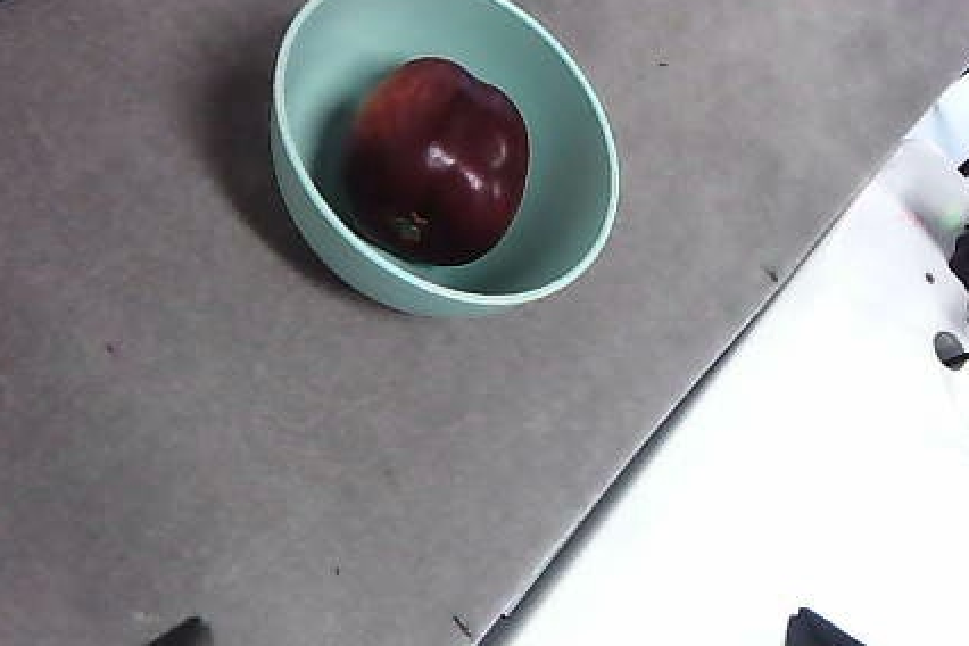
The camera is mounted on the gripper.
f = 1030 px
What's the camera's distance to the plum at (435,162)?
0.33 m
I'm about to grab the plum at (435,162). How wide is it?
0.06 m
